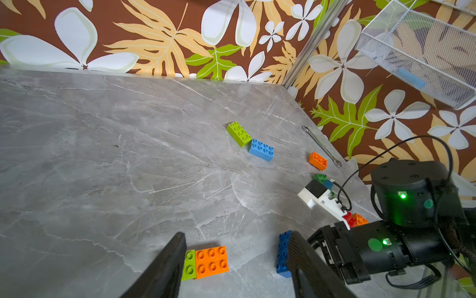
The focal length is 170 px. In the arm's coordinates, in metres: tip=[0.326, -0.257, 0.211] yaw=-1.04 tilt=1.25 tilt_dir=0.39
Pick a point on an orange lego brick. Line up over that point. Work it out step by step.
Orange lego brick: at (210, 259)
Going straight down, the gripper lands at: (179, 283)
Offset right in the image ≈ 0.035 m
Offset up in the image ≈ 0.027 m
Image right, in the arm's axes = (cos(yaw), sin(yaw)) = (cos(-1.04), sin(-1.04)) = (0.506, -0.862)
Image up, in the arm's axes = (-sin(yaw), cos(yaw)) = (0.862, 0.506)
Move = offset right · image right + offset up · image up = 0.035 · (0.506, -0.862) + 0.027 · (0.862, 0.506) = (0.041, -0.017) m
Goal = tip + move = (0.326, -0.257) + (0.041, -0.017) = (0.367, -0.274) m
Length of the move = √(0.041² + (-0.017)²) = 0.044 m
Already lined up (within 0.02 m)? 0.044 ≥ 0.02, so no
